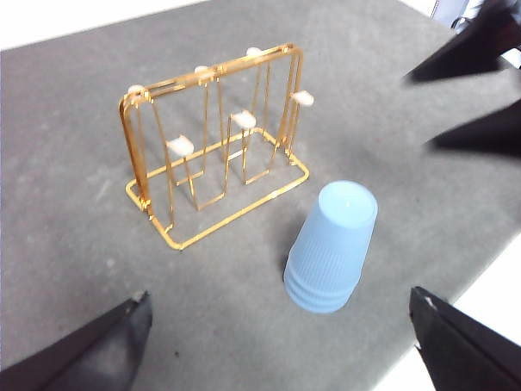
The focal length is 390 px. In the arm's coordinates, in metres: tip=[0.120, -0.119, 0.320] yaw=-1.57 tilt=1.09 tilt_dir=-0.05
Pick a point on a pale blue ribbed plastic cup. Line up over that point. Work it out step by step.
Pale blue ribbed plastic cup: at (328, 251)
Where the gripper would land: below the picture
Offset right in the picture: about 0.063 m
Offset up in the picture: about 0.161 m
Picture right, in the arm's axes = (cos(yaw), sin(yaw)) = (cos(-1.57), sin(-1.57)) = (0.001, -1.000)
Picture up, in the arm's axes = (-sin(yaw), cos(yaw)) = (1.000, 0.001)
Move = offset right * picture right + offset up * picture up = 0.063 * (0.001, -1.000) + 0.161 * (1.000, 0.001) = (0.161, -0.063) m
Goal = tip + move = (0.120, -0.119) + (0.161, -0.063) = (0.281, -0.182) m
Length of the move = sqrt(0.161^2 + (-0.063)^2) = 0.173 m
Lined up already (within 0.02 m)? 0.173 >= 0.02, so no
